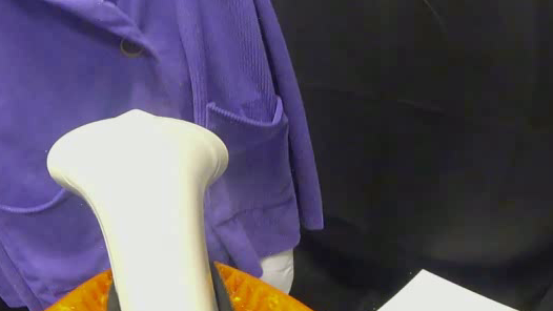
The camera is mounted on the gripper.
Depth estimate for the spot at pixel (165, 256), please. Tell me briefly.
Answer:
The depth is 117 millimeters.
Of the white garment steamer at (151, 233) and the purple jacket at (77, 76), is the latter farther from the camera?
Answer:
yes
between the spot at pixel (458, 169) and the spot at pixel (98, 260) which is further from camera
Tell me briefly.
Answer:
The spot at pixel (458, 169) is further away.
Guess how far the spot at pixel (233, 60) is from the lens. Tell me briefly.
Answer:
Approximately 313 millimeters.
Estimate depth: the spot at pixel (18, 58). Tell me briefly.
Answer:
Its depth is about 208 millimeters.
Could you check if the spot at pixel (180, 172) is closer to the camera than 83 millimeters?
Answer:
no
